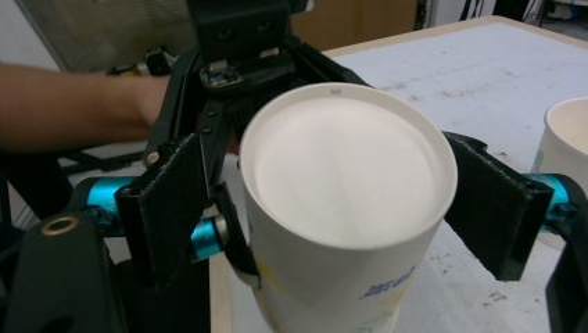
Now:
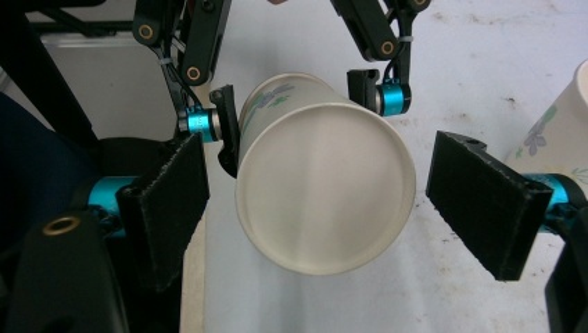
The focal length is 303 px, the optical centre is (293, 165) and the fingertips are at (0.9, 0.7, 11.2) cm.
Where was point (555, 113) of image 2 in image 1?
[543, 156]
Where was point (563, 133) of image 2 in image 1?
[556, 169]
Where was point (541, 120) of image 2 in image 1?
[534, 165]
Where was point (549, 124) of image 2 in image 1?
[542, 167]
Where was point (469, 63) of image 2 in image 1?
[453, 130]
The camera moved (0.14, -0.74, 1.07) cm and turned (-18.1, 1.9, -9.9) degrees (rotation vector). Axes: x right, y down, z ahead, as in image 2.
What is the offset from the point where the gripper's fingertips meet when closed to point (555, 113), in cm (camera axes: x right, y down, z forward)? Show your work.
Match in image 1: (543, 156)
Lens distortion: small
With the camera's turn undone = (543, 156) rotated by (18.1, -1.9, 9.9) degrees = (542, 102)
Disparity in x = 542 − 555 = -13 px
Pixels from centre = 542 − 293 = 249 px
Depth = (focal length × move right − pixels from centre × move ahead) ÷ disparity = (303 × 0.14 − 249 × 1.07) ÷ (-13) = (42.42 − 266.43) ÷ (-13) = -224.01 ÷ (-13) = 17.2 cm
Right of the camera = (x − centre x) × depth ÷ focal length = (555 − 293) × 17.2 ÷ 303 = 14.9 cm
Down from the camera = (y − centre y) × depth ÷ focal length = (113 − 165) × 17.2 ÷ 303 = -3.0 cm
Offset = (right, down, depth) − fingertips = (14.9, -3.0, 17.2) − (0.9, 0.7, 11.2) = (14.0, -3.7, 6.0) cm
Between the fingers? no
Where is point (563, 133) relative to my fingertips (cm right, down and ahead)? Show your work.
Match in image 1: (556, 169)
Lens distortion: small, but the point shifts too little to triangulate reliably
Estimated depth ≈ 16.5 cm
Right of the camera ≈ 14.9 cm
Down from the camera ≈ -1.8 cm
Offset = (right, down, depth) − fingertips = (14.9, -1.8, 16.5) − (0.9, 0.7, 11.2) = (14.0, -2.5, 5.3) cm
Between the fingers? no
